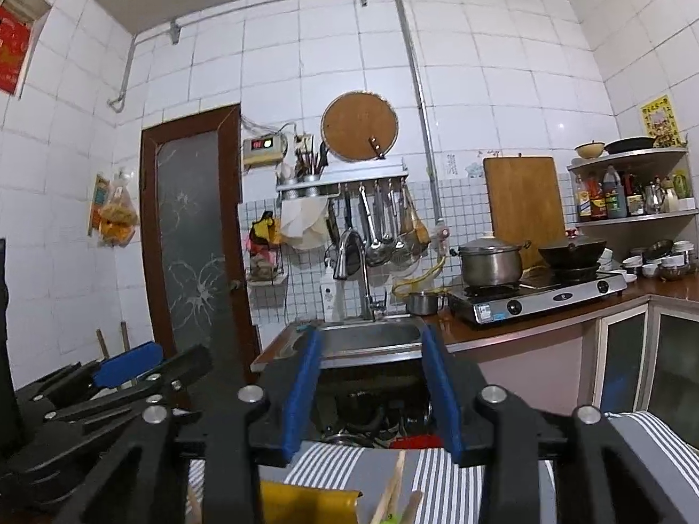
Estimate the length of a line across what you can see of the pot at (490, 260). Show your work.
Actual size ≈ 18.5 cm
Edge pixels: (489, 236), (493, 286)
Size in the image = sqrt((493 - 489)^2 + (286 - 236)^2) = 50 px
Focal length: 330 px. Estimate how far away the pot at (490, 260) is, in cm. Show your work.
Distance = focal length * actual size / size in the image = 330 * 18.5 / 50 = 122.1 cm
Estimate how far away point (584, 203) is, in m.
1.466
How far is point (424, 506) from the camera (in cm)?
30.1
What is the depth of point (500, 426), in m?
0.072
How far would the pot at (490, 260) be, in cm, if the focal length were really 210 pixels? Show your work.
Distance = focal length * actual size / size in the image = 210 * 18.5 / 50 = 77.7 cm
